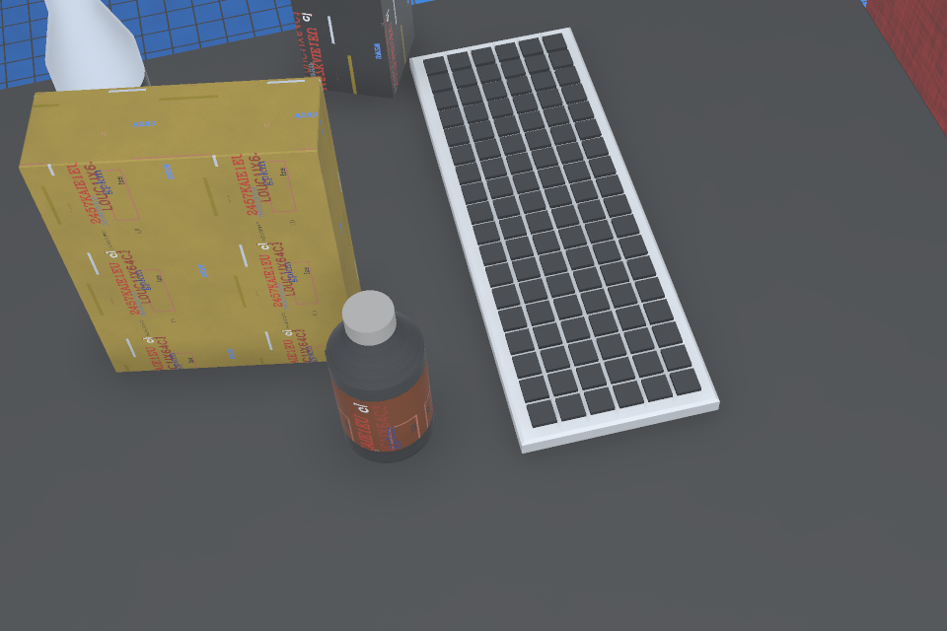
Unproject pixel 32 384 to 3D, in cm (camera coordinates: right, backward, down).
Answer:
(-29.6, -90.1, 4.6)

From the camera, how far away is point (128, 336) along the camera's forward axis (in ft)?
2.851

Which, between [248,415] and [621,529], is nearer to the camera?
[621,529]

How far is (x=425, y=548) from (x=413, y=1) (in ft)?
4.463

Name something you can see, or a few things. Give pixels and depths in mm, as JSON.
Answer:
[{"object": "bottle", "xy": [380, 380], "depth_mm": 781}, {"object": "box", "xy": [196, 219], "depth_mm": 775}]

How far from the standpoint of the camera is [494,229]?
939mm

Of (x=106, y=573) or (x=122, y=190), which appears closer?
(x=122, y=190)

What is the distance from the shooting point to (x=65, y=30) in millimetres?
846

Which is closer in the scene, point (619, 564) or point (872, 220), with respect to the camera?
point (619, 564)

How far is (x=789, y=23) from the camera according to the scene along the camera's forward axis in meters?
1.069

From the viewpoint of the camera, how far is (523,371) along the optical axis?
869mm

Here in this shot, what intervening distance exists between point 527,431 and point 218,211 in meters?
0.236

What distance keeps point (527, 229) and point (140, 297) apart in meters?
0.271

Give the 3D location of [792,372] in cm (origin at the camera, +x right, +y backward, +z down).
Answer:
(20.9, -88.0, 3.7)

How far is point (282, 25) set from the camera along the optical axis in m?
2.012

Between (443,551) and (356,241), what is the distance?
0.827 feet

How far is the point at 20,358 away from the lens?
0.913m

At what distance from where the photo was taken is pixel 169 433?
2.866 feet
